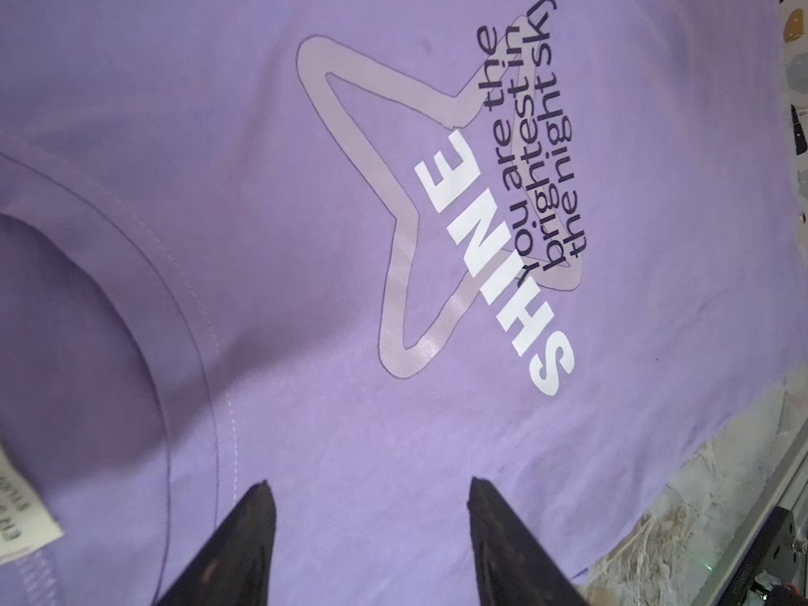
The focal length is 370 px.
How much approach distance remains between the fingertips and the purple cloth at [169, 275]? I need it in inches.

Around 2.0in.

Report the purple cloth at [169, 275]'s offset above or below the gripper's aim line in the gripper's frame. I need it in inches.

1.5in up.

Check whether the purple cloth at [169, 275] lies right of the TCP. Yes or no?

No.

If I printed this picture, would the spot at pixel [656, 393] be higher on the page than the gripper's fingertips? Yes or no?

Yes.

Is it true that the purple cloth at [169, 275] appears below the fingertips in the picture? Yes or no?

No.

